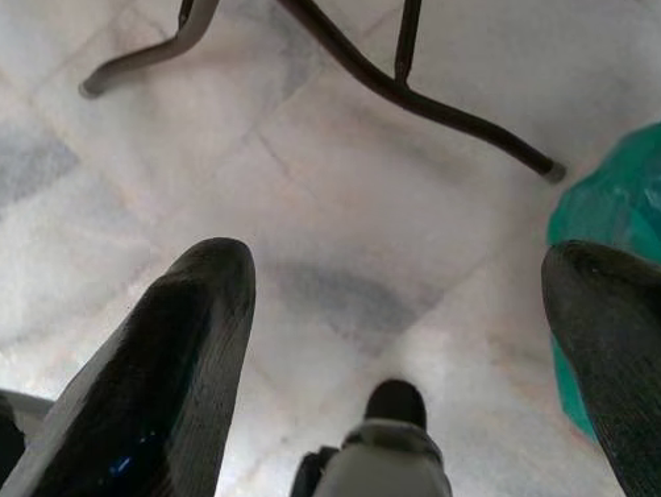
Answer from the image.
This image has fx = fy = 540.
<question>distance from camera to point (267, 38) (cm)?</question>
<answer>71.7cm.</answer>
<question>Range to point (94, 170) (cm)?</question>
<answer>72.1cm.</answer>
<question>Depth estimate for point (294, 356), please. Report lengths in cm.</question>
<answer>65.3cm.</answer>
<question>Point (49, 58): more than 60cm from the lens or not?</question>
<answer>Yes.</answer>
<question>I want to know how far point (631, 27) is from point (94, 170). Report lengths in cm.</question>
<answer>73.7cm.</answer>
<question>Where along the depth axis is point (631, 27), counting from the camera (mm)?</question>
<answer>670mm.</answer>
